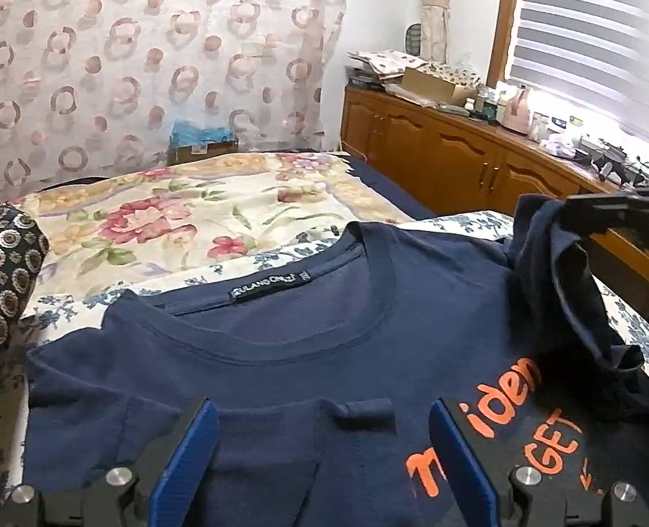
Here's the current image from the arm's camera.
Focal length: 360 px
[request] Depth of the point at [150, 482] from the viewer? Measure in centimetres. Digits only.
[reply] 6.4
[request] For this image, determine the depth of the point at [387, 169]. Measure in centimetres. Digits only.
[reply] 195.6
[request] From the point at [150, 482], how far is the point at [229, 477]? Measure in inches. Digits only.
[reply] 2.5
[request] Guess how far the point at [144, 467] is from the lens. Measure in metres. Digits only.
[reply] 0.069
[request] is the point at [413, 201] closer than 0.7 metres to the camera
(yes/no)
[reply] No.
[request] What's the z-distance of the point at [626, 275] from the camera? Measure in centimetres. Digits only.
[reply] 111.1
